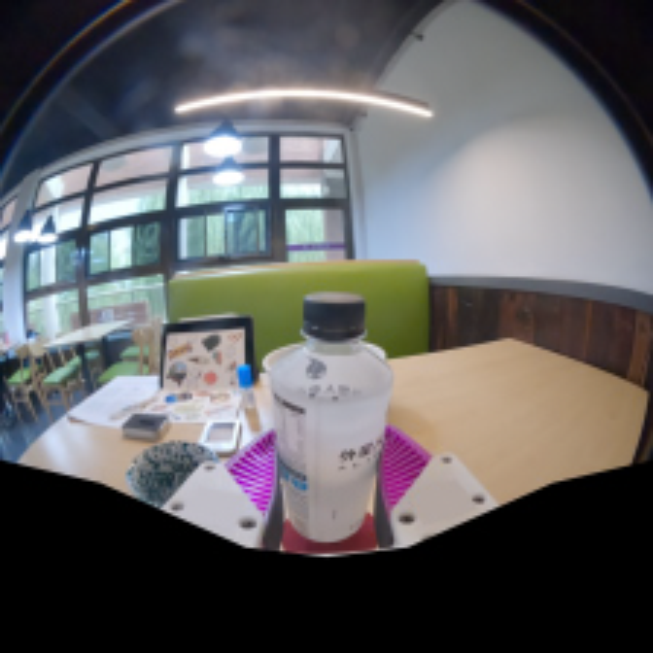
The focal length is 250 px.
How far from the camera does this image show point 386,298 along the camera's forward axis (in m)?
1.236

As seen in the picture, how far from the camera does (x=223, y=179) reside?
79.02 inches

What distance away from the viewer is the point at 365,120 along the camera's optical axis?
2.260 meters

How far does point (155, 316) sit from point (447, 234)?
122.02 inches

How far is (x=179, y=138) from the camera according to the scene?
2093mm

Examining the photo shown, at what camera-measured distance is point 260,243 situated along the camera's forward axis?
2.880 m

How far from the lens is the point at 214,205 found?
259.4 cm

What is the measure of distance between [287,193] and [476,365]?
302.8 centimetres

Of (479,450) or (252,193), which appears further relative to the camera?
(252,193)

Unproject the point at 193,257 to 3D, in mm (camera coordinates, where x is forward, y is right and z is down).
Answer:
(2638, -1585, -792)

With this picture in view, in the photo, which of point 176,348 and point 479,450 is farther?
point 176,348

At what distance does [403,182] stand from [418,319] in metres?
1.296

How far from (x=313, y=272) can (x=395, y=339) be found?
530 mm

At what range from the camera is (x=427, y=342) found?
1313 mm

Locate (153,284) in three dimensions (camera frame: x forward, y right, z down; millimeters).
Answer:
(2486, -2091, -488)

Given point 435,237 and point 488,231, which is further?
point 435,237

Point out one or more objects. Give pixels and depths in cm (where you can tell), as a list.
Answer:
- black cap (336, 316)
- upright picture card (208, 360): 55.1 cm
- wooden table (511, 395): 38.5 cm
- clear plastic water bottle (327, 424)
- green sofa (263, 301): 113.4 cm

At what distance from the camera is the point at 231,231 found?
2.739 m
